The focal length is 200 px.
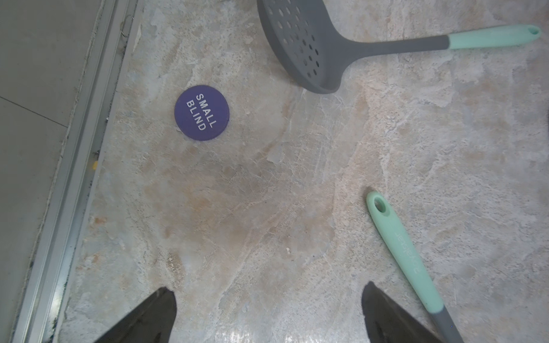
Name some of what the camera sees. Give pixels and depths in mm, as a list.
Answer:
- purple disc (201, 112): 178 mm

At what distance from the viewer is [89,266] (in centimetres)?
15.1

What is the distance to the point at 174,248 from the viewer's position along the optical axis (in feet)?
0.525

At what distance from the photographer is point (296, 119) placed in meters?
0.191

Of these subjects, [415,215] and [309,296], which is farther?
[415,215]

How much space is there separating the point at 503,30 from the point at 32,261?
521mm

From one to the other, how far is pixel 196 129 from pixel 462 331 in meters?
0.286

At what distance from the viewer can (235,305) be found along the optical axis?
0.158 m

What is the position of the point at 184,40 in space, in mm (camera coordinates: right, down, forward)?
(-85, -114, 192)

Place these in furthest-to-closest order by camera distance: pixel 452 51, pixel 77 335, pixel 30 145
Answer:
1. pixel 452 51
2. pixel 30 145
3. pixel 77 335

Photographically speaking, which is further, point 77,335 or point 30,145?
point 30,145

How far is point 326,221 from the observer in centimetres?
17.8

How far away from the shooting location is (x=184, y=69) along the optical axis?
187 millimetres

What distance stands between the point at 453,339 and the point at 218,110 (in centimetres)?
26.7

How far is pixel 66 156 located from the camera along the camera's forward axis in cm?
20.7

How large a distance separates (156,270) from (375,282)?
0.604 feet

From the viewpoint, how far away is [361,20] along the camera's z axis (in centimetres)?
21.8

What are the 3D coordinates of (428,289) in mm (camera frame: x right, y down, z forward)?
(126, 91, 164)
